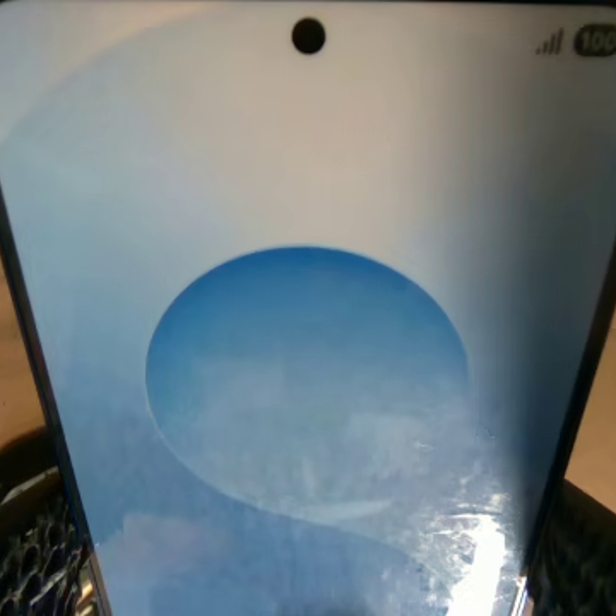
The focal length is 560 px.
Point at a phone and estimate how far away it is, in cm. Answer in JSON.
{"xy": [315, 189], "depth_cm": 6.3}
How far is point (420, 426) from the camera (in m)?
0.076
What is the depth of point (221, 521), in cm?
8.2
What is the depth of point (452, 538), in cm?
8.4
